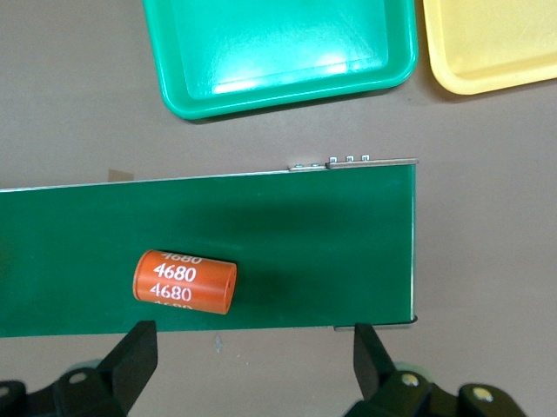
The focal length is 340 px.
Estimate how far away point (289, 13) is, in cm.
33.6
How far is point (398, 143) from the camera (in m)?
0.356
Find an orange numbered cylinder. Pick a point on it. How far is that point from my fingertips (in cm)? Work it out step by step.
Where the fingertips would meet: at (258, 332), depth ~ 16.4 cm
Orange numbered cylinder: at (178, 280), depth ~ 29.0 cm
Forward = object depth - fingertip depth = 29.0 - 16.4 = 12.6 cm
Right of the fingertips ~ -7.7 cm
Down from the fingertips ~ 0.1 cm
Total distance = sqrt(forward**2 + right**2 + down**2) = sqrt(12.6**2 + (-7.7)**2 + 0.1**2) = 14.8 cm
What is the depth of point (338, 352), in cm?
40.3
